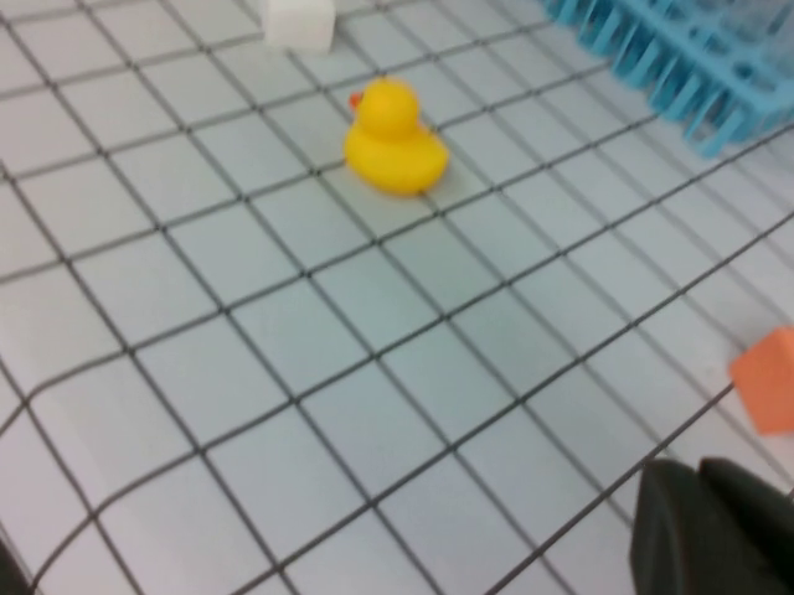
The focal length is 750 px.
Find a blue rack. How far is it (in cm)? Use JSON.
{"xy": [675, 63], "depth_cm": 42.9}
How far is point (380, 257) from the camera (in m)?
0.33
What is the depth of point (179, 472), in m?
0.25
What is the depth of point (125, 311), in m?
0.28
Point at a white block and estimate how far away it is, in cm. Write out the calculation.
Pixel: (298, 21)
Edge pixels: (262, 27), (334, 27)
Size in the image = 334 - 262 = 72 px
Real size ~ 3.7 cm
Distance = focal length * real size / size in the image = 750 * 3.7 / 72 = 38.5 cm
